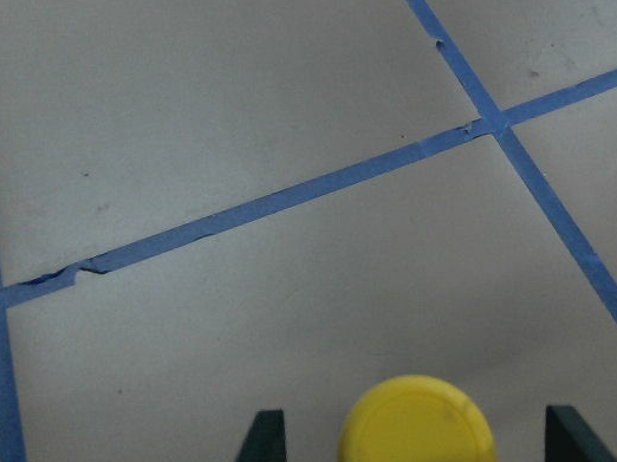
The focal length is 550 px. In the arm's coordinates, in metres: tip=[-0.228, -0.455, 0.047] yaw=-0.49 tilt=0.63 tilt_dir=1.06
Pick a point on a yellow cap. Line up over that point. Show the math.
Yellow cap: at (415, 449)
Spot straight below the gripper: (412, 431)
Error right in the image ≈ -0.001 m
Error up in the image ≈ -0.009 m
Image right, in the arm's axes = (cos(yaw), sin(yaw)) = (cos(-0.49), sin(-0.49)) = (0.882, -0.471)
Image up, in the arm's axes = (-sin(yaw), cos(yaw)) = (0.471, 0.882)
Move = error right × image right + error up × image up = -0.001 × (0.882, -0.471) + (-0.009) × (0.471, 0.882) = (-0.005, -0.007) m
New position = tip + move = (-0.228, -0.455) + (-0.005, -0.007) = (-0.233, -0.462) m
Length of the move = √((-0.005)² + (-0.007)²) = 0.009 m
Already lined up (within 0.02 m)? 0.009 < 0.02, so yes
